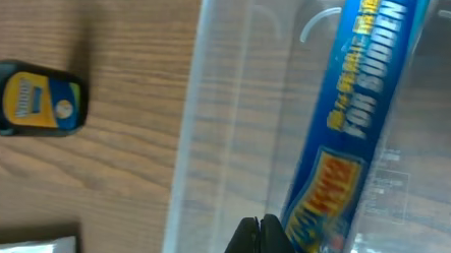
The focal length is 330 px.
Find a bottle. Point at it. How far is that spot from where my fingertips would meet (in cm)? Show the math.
Where the fingertips would meet: pixel (258, 242), depth ≈ 9.5 cm
Bottle: pixel (18, 98), depth ≈ 21.4 cm
Forward = object depth − fingertip depth = 21.4 − 9.5 = 11.9 cm
Right of the fingertips ≈ -15.7 cm
Down from the fingertips ≈ -5.0 cm
Straight-line distance = √(forward² + right² + down²) = √(11.9² + (-15.7)² + (-5.0)²) = 20.3 cm
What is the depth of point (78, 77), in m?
0.27
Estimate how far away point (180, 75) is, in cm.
24.1
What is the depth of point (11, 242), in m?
0.28
